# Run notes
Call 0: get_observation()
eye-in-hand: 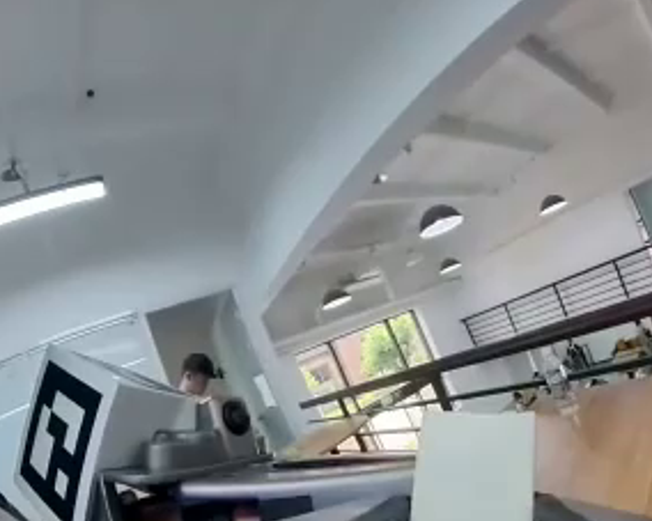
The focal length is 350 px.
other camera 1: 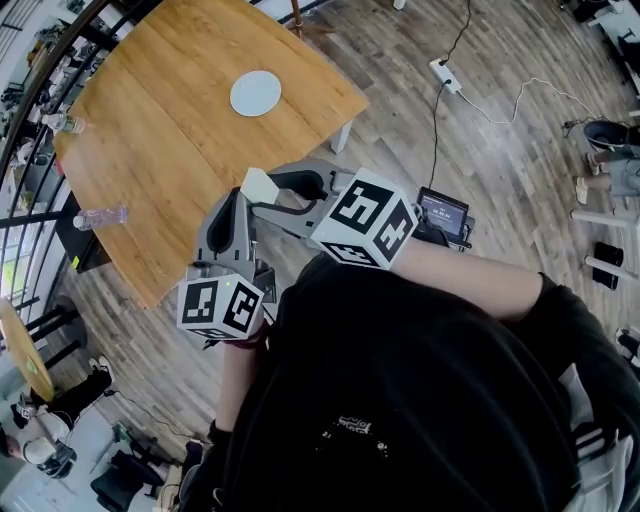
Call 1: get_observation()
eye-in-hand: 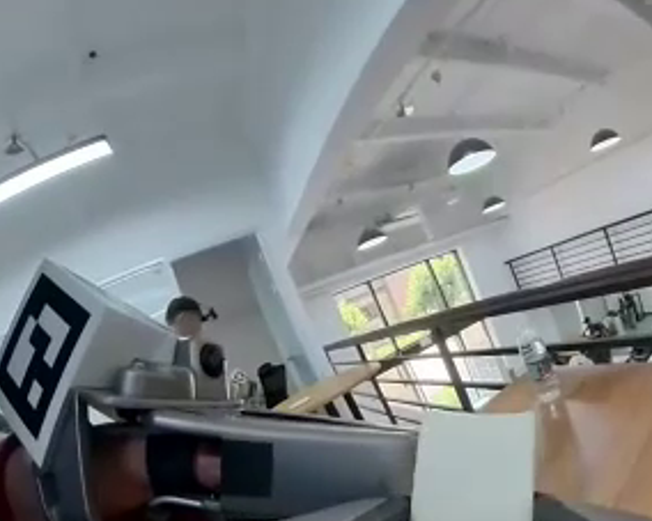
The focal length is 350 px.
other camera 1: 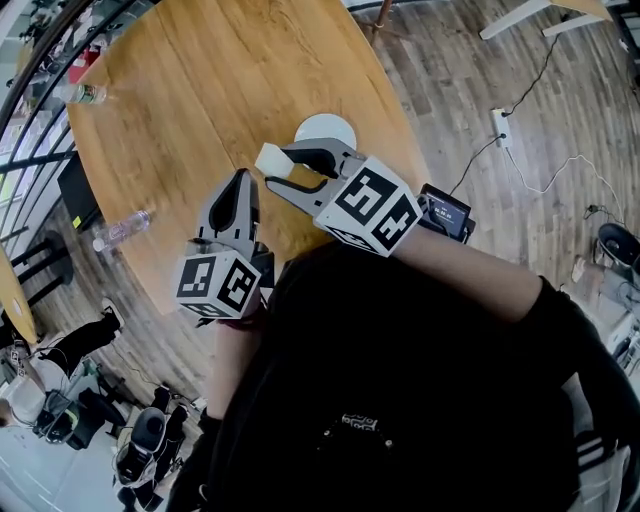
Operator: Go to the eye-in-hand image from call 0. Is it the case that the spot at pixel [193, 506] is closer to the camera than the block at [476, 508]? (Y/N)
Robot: N
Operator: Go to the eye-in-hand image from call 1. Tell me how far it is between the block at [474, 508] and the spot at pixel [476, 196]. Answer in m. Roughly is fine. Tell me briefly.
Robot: ~7.3 m
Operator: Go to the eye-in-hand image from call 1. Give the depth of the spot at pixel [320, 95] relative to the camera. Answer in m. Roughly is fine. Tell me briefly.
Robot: Close to 2.1 m.
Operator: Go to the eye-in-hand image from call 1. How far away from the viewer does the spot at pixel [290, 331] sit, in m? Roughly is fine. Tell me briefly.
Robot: Around 3.9 m.
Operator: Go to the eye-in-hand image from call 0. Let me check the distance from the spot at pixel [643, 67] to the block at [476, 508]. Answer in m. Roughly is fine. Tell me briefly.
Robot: Approximately 6.3 m.
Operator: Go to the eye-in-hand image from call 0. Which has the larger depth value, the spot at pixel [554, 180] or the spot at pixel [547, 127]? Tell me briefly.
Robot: The spot at pixel [554, 180] is the more distant one.
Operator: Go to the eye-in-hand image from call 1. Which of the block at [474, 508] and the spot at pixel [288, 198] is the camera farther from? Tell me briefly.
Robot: Farther: the spot at pixel [288, 198]
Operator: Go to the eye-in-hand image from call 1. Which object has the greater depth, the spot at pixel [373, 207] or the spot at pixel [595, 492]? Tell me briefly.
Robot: The spot at pixel [373, 207].
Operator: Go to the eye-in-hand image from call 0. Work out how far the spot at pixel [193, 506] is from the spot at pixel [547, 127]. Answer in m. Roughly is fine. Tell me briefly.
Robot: Estimated: 6.3 m.
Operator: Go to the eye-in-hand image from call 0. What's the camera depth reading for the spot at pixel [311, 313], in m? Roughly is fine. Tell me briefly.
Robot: It's about 6.2 m away.
